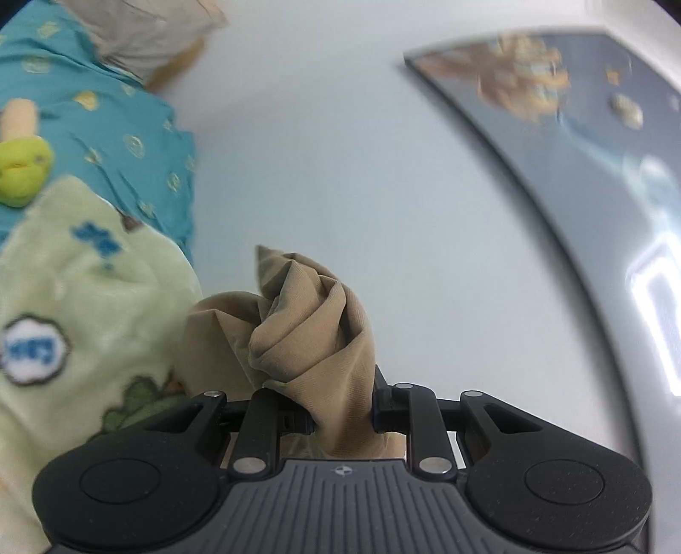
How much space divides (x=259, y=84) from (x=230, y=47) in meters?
0.21

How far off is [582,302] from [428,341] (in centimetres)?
28.6

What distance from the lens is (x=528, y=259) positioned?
19.18 inches

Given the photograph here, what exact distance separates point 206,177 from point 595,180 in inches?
40.08

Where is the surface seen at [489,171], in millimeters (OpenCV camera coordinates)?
(302, -254, 561)

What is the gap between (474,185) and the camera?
56.5 cm

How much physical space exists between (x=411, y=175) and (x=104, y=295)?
1.943 ft

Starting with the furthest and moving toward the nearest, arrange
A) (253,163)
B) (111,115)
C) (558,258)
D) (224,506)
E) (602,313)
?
(253,163) → (111,115) → (558,258) → (602,313) → (224,506)

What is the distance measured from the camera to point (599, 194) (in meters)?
0.44

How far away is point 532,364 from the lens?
0.44 m

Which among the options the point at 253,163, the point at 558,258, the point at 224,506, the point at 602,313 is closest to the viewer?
the point at 224,506

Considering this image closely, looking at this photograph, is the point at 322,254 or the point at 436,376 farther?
the point at 322,254

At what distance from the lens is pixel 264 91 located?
0.94 m

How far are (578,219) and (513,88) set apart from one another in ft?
1.29

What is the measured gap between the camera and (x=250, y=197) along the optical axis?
759mm

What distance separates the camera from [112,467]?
4.8 cm

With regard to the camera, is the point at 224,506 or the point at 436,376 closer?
the point at 224,506

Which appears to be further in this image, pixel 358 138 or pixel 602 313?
pixel 358 138

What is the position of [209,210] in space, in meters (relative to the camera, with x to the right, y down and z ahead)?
(-0.362, -0.236, 0.800)

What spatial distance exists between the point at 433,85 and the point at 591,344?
71.7cm

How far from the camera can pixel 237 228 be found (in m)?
0.74

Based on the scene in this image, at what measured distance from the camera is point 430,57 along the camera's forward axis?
708mm

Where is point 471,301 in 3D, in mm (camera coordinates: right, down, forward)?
(219, 7, 502)
